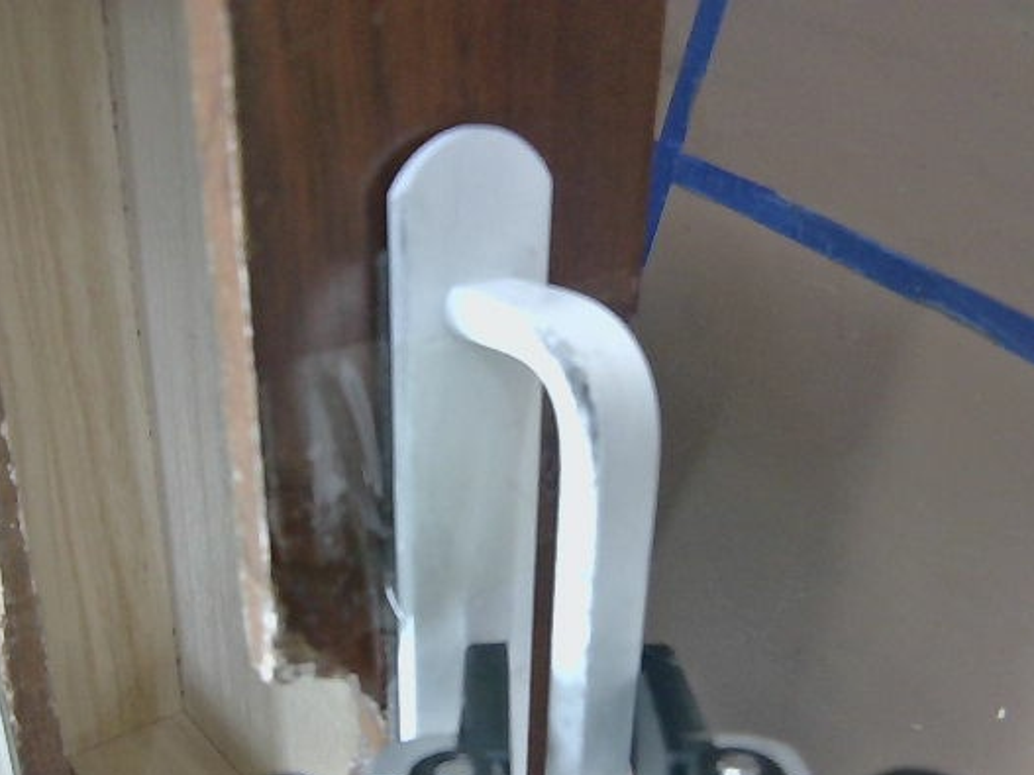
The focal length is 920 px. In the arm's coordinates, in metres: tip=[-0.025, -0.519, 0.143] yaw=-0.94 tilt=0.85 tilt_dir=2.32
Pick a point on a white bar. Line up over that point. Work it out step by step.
White bar: at (593, 591)
Going straight down, the gripper lands at: (951, 500)
Error right in the image ≈ 0.022 m (measured parallel to the ground, though from here the point appears left of the landing spot)
Error up in the image ≈ 0.031 m (measured parallel to the ground, though from here the point appears below the landing spot)
Image right, in the arm's axes = (cos(yaw), sin(yaw)) = (cos(-0.94), sin(-0.94)) = (0.590, -0.808)
Image up, in the arm's axes = (-sin(yaw), cos(yaw)) = (0.808, 0.590)
Move = error right * image right + error up * image up = 0.022 * (0.590, -0.808) + 0.031 * (0.808, 0.590) = (0.038, 0.001) m
Target = tip + move = (-0.025, -0.519) + (0.038, 0.001) = (0.013, -0.518) m
Length of the move = sqrt(0.038^2 + 0.001^2) = 0.038 m
Lined up before moving (within 0.02 m)? 0.038 >= 0.02, so no
